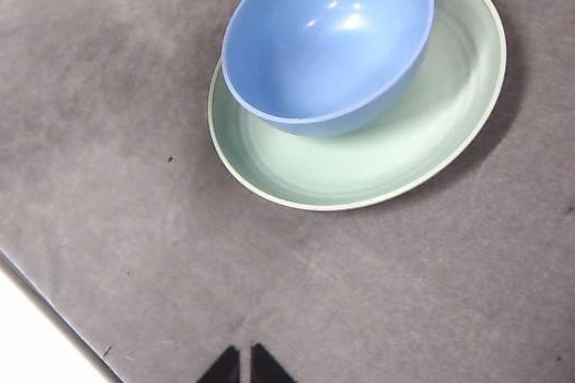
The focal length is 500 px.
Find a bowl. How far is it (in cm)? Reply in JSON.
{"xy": [328, 44], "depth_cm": 36.9}
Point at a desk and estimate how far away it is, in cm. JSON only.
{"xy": [433, 311], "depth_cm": 29.3}
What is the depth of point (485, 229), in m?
0.30
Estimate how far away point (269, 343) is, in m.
0.33
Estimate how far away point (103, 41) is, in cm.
48.4
